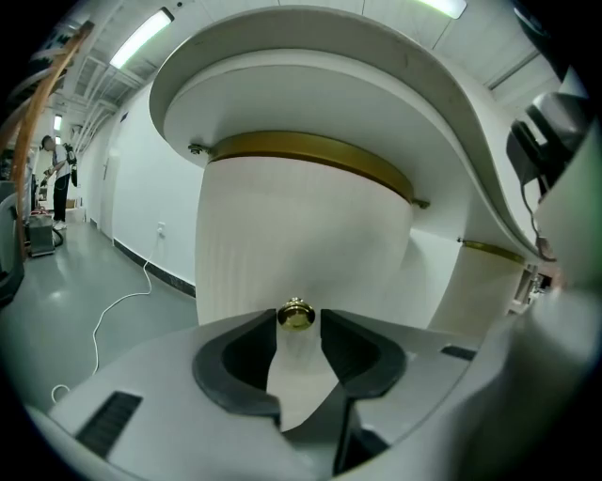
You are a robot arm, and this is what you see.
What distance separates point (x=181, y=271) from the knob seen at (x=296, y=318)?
1162 mm

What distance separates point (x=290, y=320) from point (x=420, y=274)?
817 mm

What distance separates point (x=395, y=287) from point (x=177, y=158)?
1598 mm

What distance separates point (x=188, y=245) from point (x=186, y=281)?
277 mm

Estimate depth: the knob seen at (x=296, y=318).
92 mm

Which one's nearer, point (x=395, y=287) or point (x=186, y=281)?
point (x=395, y=287)

